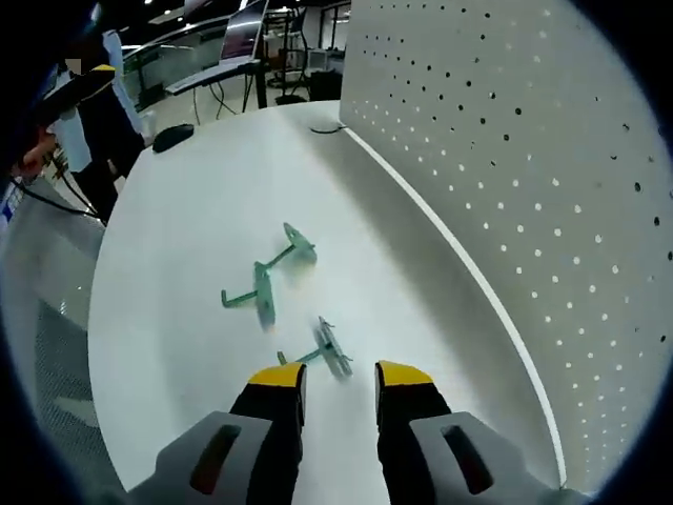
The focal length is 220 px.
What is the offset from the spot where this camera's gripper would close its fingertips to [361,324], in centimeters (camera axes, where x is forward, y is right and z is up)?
(3.4, 0.5, 0.7)

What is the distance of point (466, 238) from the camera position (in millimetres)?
194

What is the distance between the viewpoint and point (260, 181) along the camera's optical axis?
0.246 m

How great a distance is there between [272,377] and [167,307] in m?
0.136

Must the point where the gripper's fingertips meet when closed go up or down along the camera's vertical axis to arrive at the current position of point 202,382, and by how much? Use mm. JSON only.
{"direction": "down", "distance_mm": 34}

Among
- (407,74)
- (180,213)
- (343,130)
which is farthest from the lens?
(343,130)

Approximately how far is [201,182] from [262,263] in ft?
0.556

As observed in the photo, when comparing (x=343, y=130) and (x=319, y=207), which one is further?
(x=343, y=130)

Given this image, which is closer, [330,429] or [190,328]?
[330,429]

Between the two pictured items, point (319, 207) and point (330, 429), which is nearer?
point (330, 429)

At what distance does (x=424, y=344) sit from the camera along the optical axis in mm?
155

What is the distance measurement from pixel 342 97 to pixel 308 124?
0.082 metres

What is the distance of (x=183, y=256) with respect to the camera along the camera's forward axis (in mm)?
179

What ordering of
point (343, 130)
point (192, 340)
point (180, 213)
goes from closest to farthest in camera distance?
point (192, 340)
point (180, 213)
point (343, 130)

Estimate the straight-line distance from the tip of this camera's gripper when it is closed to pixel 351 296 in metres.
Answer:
0.054

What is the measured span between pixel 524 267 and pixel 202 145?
47.9 cm

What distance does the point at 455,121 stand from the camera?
15.2 centimetres

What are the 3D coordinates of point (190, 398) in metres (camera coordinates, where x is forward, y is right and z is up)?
(0.112, -0.110, -0.102)

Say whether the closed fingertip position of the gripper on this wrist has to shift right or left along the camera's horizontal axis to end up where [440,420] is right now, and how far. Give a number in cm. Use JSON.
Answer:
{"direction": "right", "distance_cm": 2.1}

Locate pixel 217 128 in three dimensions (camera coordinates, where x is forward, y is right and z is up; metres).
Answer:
(0.343, -0.250, 0.267)

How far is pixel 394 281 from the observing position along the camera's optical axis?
0.606ft

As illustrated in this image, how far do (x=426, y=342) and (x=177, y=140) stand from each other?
0.520m

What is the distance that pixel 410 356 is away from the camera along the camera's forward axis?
0.150m

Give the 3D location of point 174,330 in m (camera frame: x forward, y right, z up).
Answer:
(0.139, -0.136, -0.058)

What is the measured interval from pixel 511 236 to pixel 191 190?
352 mm

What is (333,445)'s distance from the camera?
109 millimetres

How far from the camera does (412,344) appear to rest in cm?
15.5
